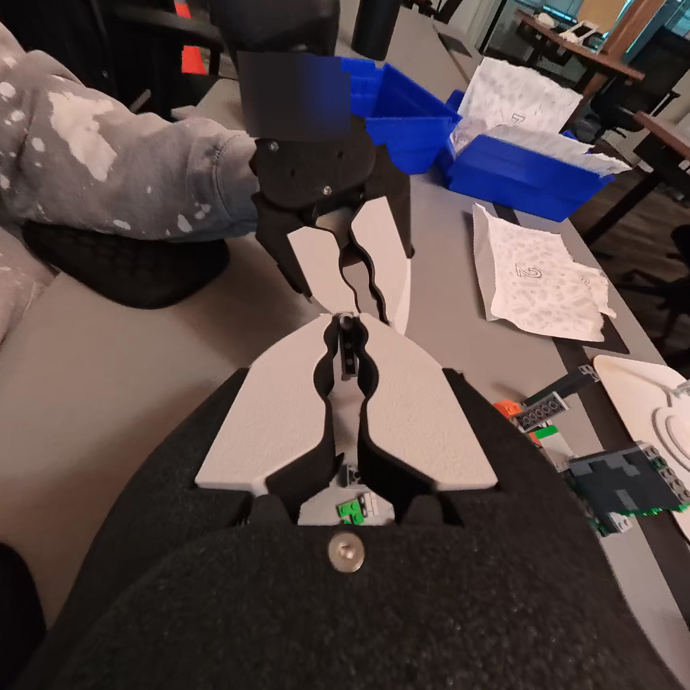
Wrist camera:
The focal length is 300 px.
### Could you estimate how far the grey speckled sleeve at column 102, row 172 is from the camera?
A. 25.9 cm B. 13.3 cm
A

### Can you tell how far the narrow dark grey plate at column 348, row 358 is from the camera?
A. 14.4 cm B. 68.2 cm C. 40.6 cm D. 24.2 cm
A

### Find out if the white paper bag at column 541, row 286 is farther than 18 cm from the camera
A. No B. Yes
B

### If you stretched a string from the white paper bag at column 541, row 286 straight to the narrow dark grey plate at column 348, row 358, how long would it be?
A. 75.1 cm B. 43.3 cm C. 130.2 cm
B

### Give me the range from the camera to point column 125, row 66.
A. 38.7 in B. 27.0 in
B

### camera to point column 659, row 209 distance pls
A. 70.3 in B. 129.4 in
B

